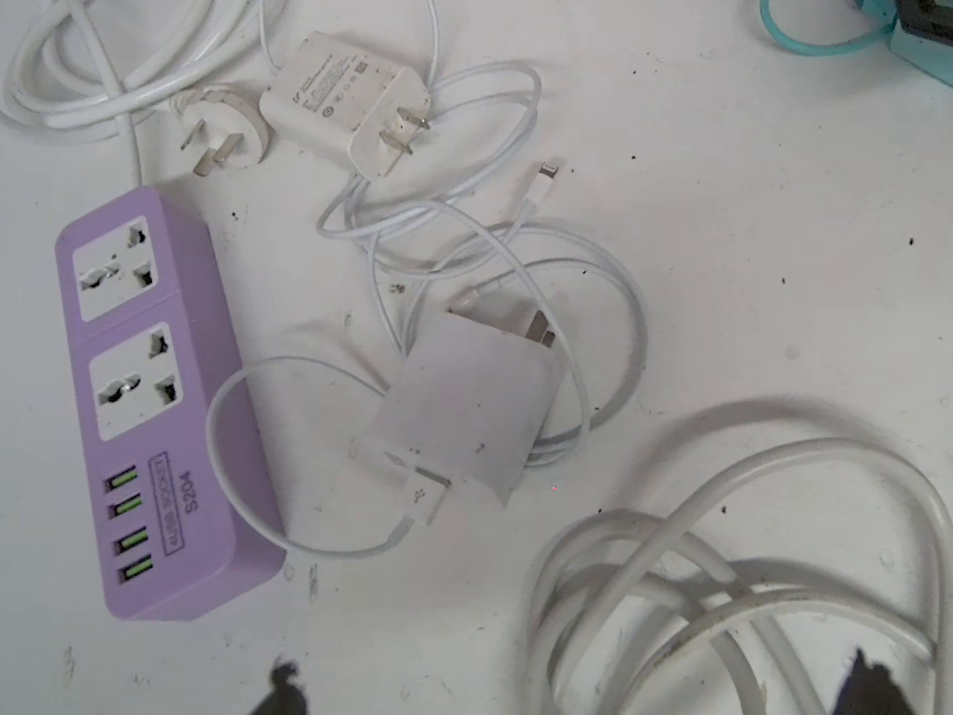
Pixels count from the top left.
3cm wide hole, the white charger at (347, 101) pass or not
No
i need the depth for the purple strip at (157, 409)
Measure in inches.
From the viewpoint of this photo, the purple strip at (157, 409) is 9.6in away.
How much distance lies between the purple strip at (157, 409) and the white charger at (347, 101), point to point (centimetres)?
The segment joining the purple strip at (157, 409) and the white charger at (347, 101) has a length of 13.4cm.
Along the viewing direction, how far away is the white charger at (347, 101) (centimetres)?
Measured from the camera, the white charger at (347, 101) is 28.0cm away.
